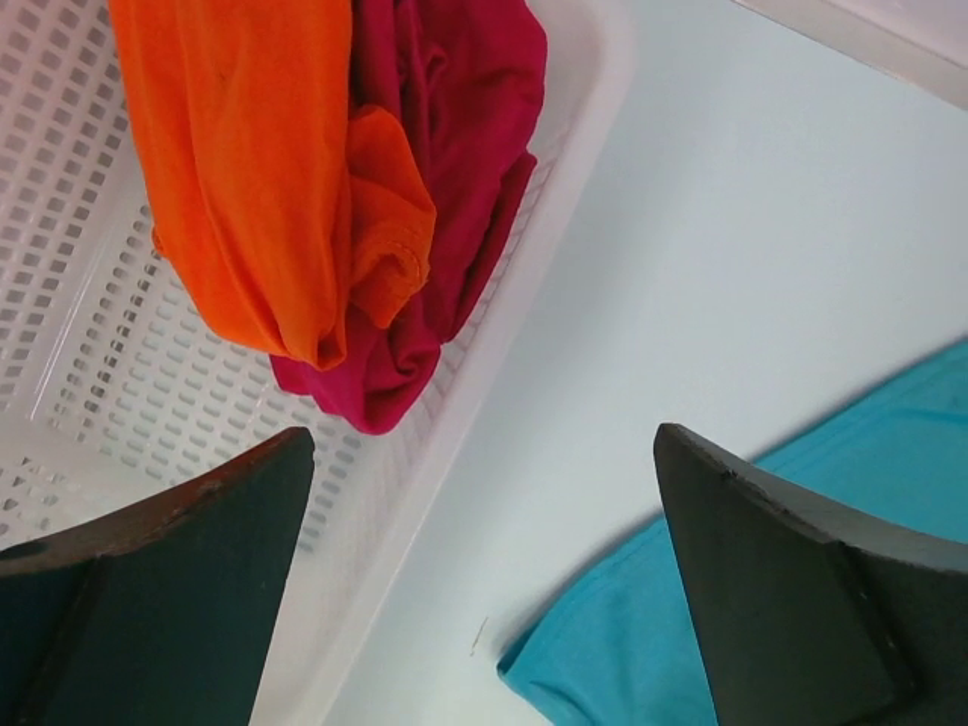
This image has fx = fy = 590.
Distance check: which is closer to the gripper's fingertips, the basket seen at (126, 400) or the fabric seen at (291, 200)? fabric
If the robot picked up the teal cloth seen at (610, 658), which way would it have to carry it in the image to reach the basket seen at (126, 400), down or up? up
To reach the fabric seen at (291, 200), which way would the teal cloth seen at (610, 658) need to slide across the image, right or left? left
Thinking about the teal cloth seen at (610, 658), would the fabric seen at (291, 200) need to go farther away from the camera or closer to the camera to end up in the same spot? farther
